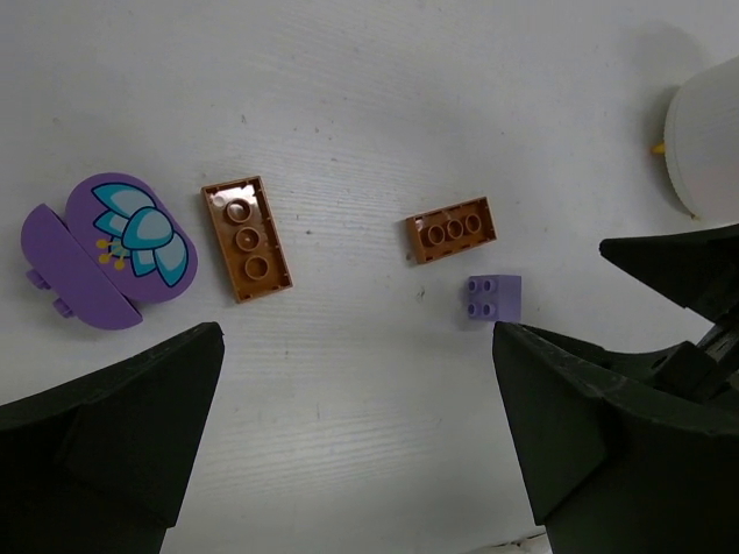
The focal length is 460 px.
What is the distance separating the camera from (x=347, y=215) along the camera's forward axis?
28.4 centimetres

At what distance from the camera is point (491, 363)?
33.2 centimetres

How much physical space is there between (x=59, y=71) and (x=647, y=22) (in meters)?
0.487

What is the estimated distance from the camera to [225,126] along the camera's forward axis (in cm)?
25.2

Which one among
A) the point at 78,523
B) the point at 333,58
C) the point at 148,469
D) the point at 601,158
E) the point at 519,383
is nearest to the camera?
the point at 78,523

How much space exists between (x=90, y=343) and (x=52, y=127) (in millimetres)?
105

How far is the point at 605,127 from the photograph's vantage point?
1.305ft

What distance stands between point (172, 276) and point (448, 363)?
189 mm

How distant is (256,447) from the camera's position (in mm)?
254

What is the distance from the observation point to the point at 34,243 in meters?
0.187

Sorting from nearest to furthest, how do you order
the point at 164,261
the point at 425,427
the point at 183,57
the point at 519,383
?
the point at 519,383 < the point at 164,261 < the point at 183,57 < the point at 425,427

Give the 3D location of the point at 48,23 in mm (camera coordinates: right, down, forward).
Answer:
(-153, -121, 217)

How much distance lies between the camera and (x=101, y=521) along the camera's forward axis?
0.085m

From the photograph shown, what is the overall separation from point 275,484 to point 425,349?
125 mm

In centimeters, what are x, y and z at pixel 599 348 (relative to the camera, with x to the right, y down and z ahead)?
(10.9, 3.4, 21.2)

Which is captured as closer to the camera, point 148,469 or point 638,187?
point 148,469

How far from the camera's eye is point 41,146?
0.214 m

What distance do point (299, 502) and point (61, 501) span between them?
0.213 m

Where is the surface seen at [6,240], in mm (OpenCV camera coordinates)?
(-166, -17, 207)

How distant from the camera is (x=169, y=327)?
0.775 feet

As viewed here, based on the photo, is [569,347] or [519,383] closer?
[519,383]

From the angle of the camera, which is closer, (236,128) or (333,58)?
(236,128)

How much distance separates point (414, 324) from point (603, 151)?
0.243 meters
